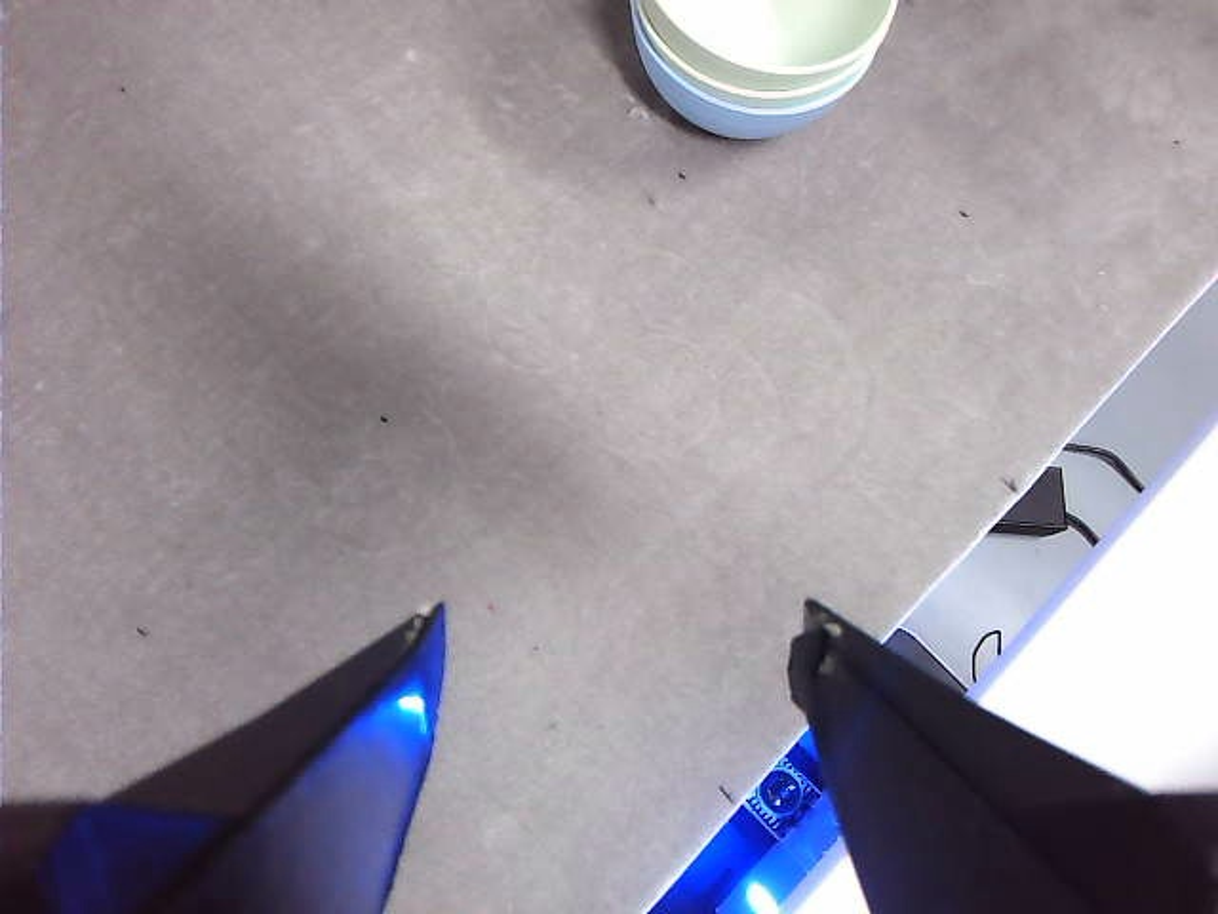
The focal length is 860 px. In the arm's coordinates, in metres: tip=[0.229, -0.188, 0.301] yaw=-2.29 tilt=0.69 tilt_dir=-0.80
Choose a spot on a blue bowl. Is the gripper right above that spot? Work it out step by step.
Blue bowl: pixel (726, 119)
Spot straight below the gripper: (586, 714)
Error right in the image ~ 0.073 m
Error up in the image ~ 0.314 m
Image right, in the arm's axes = (cos(yaw), sin(yaw)) = (cos(-2.29), sin(-2.29)) = (-0.659, -0.752)
Image up, in the arm's axes = (-sin(yaw), cos(yaw)) = (0.752, -0.659)
Move = error right * image right + error up * image up = 0.073 * (-0.659, -0.752) + 0.314 * (0.752, -0.659) = (0.188, -0.262) m
Goal = tip + move = (0.229, -0.188) + (0.188, -0.262) = (0.417, -0.450) m
Length of the move = sqrt(0.188**2 + (-0.262)**2) = 0.322 m
Lined up (within 0.02 m)? 0.322 >= 0.02, so no
